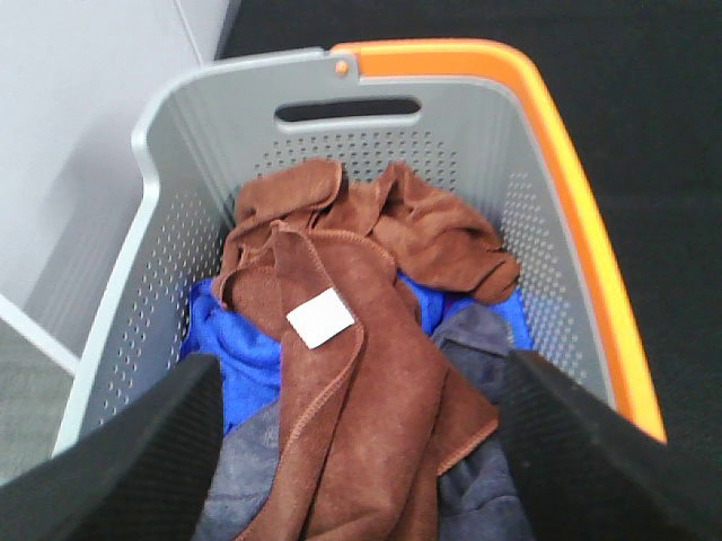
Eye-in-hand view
From the middle of the image, which direction, left or right, should a sideways sweep go so that it meets the blue cloth seen at [243, 361] on its way to the border?
Answer:
left
Left or right: which direction should I push the grey perforated orange-rimmed plastic basket seen at [563, 145] to close its gap with the photo's centre line?
Answer:
left
Is the left half of the image free of the part of the grey cloth seen at [478, 339]?
Answer:
yes
